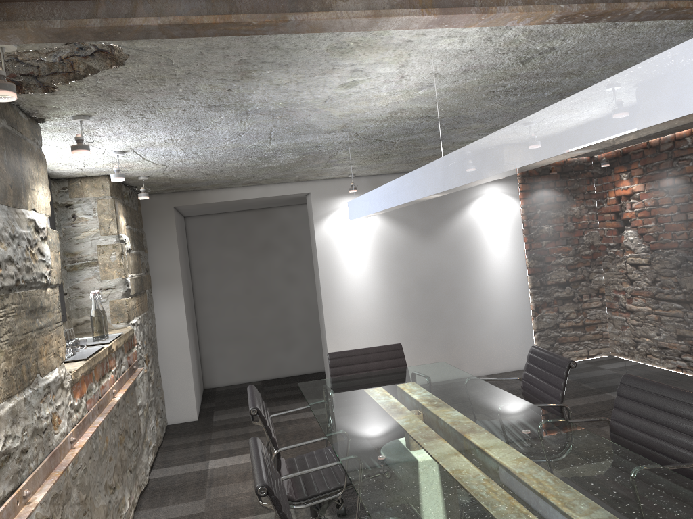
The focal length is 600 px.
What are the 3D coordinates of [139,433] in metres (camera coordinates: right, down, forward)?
(-1.39, 1.17, 4.03)

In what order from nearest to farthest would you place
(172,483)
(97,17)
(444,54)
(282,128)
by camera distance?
(97,17) < (444,54) < (282,128) < (172,483)

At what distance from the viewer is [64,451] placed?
2.30 metres

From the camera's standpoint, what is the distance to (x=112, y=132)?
2923 millimetres

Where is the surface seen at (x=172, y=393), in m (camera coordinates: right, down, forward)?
(-1.62, 1.25, 5.58)

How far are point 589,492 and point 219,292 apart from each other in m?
5.72

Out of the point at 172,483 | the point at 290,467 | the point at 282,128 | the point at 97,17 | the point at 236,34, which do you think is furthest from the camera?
the point at 172,483

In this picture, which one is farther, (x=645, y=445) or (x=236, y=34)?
(x=645, y=445)

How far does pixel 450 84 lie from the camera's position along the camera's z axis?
8.78 ft

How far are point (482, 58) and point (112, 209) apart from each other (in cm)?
286

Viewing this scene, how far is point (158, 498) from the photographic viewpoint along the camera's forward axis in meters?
3.84

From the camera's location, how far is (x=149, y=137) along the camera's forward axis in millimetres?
3117

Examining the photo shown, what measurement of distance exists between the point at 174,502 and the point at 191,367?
1969mm

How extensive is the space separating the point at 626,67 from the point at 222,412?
15.1ft

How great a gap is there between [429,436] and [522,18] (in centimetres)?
152

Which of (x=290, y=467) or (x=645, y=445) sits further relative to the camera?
(x=290, y=467)

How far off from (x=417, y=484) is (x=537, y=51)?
1655 millimetres

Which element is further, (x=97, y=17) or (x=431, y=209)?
(x=431, y=209)

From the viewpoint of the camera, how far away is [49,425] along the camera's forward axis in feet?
7.25

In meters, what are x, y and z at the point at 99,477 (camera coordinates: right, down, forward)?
(-1.20, 1.06, 2.92)

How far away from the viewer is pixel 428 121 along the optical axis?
11.4 ft

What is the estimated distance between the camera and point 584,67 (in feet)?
8.65

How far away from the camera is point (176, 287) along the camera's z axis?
5.58m
